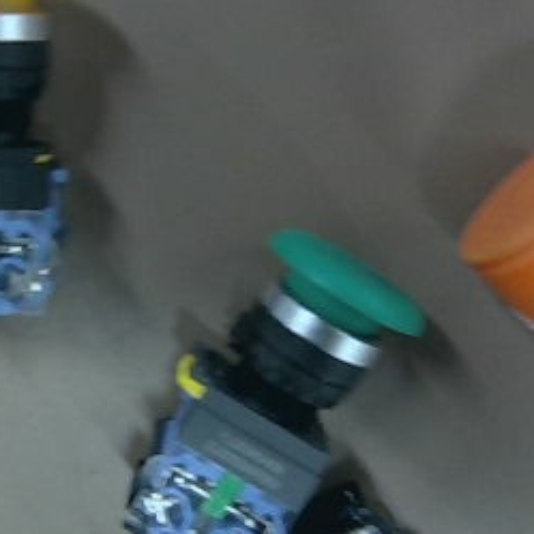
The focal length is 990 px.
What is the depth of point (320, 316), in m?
0.21
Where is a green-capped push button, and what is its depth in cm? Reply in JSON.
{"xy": [333, 284], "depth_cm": 20.9}
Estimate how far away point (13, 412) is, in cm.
25.2
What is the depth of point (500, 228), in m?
0.21
